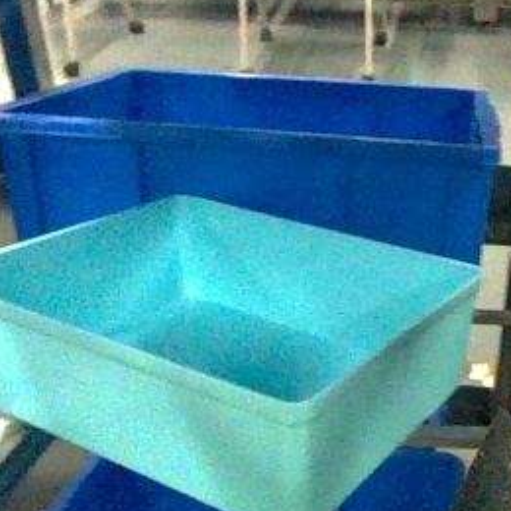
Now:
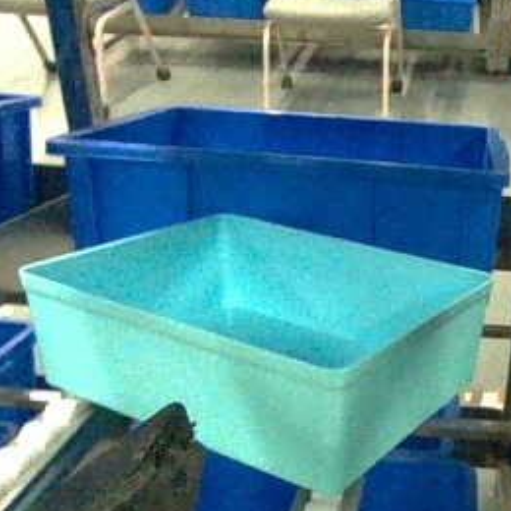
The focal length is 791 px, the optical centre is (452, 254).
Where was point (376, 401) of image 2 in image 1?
[347, 428]
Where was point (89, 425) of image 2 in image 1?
[24, 447]
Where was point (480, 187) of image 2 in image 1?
[469, 164]
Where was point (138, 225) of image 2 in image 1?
[85, 208]
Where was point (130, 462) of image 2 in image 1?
on the gripper
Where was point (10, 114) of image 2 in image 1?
out of view
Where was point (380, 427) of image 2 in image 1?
[352, 457]
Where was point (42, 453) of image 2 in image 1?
out of view
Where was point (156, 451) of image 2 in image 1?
on the gripper
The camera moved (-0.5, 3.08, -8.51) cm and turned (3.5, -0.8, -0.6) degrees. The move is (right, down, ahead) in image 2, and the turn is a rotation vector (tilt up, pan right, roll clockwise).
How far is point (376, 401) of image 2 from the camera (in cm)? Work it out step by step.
Match in image 1: (347, 428)
Lens distortion: small
With the camera's turn undone = (347, 428) rotated by (-3.5, 0.8, 0.6) degrees = (355, 478)
Disparity in y = 478 - 401 = 77 px
Pixels from centre = 478 - 254 = 224 px
Depth = (focal length · move down - pixels from centre · move ahead) / disparity = (791 · 3.08 - 224 · (-8.51)) / 77 = (2436.28 - (-1906.24)) / 77 = 4342.52 / 77 = 56.4 cm
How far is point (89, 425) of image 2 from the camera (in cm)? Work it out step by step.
Match in image 1: (24, 447)
Lens distortion: small
With the camera's turn undone = (24, 447) rotated by (-3.5, 0.8, 0.6) degrees = (29, 493)
Disparity in y = 493 - 425 = 68 px
Pixels from centre = 493 - 254 = 239 px
Depth = (focal length · move down - pixels from centre · move ahead) / disparity = (791 · 3.08 - 239 · (-8.51)) / 68 = (2436.28 - (-2033.89)) / 68 = 4470.17 / 68 = 65.7 cm
